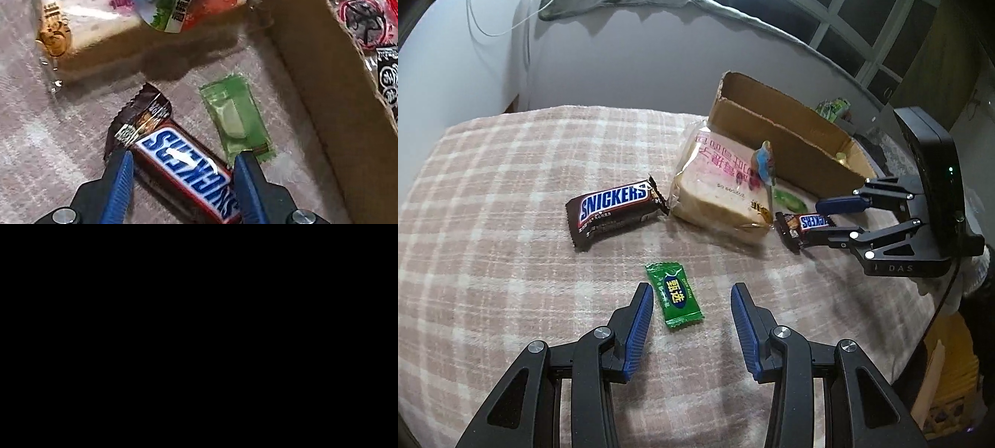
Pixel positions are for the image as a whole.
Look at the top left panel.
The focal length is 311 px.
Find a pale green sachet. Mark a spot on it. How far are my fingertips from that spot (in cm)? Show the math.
Where the fingertips would meet: at (182, 164), depth ≈ 12.9 cm
Pale green sachet: at (237, 121), depth ≈ 14.9 cm
Forward = object depth - fingertip depth = 14.9 - 12.9 = 2.0 cm
Right of the fingertips ≈ 2.7 cm
Down from the fingertips ≈ -1.6 cm
Straight-line distance = √(forward² + right² + down²) = √(2.0² + 2.7² + (-1.6)²) = 3.7 cm
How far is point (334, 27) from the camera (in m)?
0.11
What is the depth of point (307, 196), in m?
0.14
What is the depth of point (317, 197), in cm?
13.8
